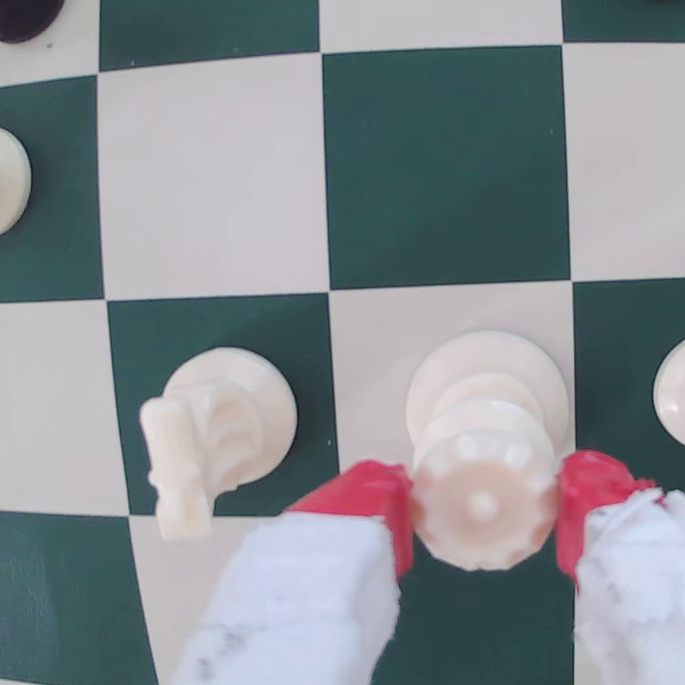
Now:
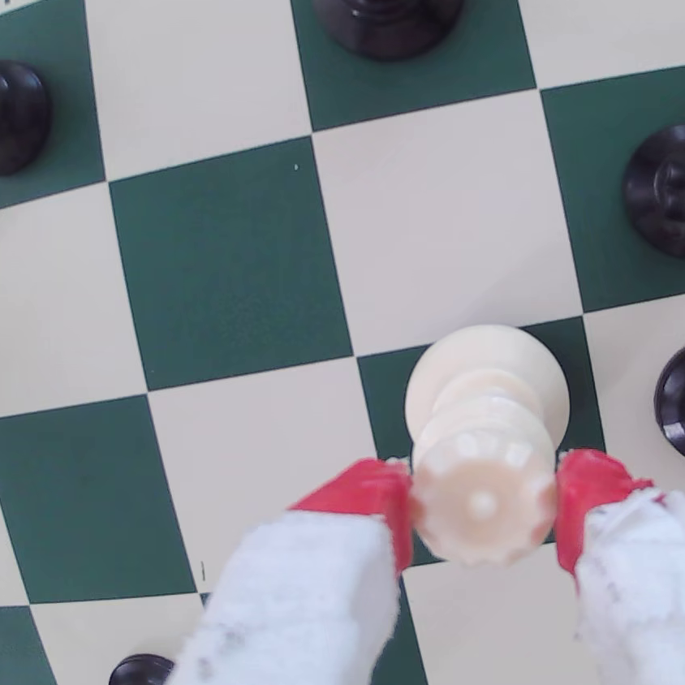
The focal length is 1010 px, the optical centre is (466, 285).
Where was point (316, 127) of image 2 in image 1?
out of view
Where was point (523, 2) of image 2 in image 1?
out of view
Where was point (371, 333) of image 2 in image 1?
out of view
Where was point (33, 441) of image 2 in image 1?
out of view
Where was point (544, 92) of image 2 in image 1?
out of view
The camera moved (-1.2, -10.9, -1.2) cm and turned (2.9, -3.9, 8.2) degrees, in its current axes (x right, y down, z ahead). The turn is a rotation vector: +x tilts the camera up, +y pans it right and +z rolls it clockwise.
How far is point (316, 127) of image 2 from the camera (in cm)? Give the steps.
In image 1: out of view, so can't triangulate
Depth by eye ≈ 15.8 cm
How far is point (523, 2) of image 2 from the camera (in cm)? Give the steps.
In image 1: out of view, so can't triangulate
Depth by eye ≈ 15.6 cm
